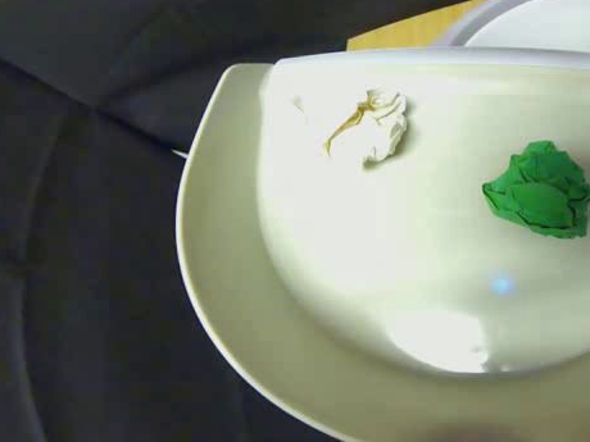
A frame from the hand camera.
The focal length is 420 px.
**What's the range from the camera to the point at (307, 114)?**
6.9 inches

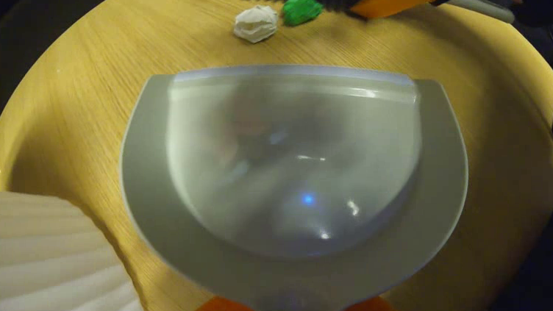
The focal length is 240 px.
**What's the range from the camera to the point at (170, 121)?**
6.6 inches

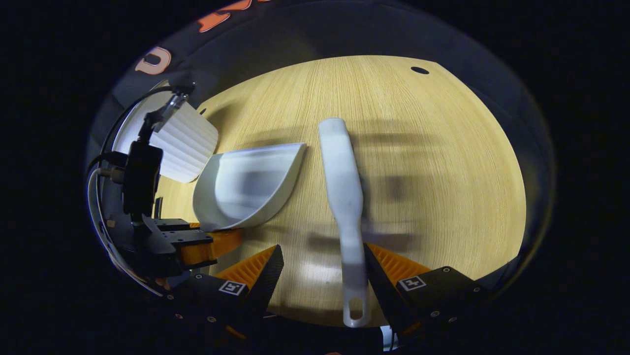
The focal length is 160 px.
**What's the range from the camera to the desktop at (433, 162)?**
6.3 inches

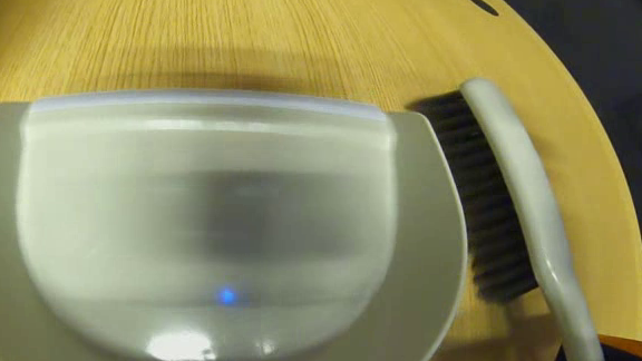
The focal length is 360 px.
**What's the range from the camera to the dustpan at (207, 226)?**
5.8 inches

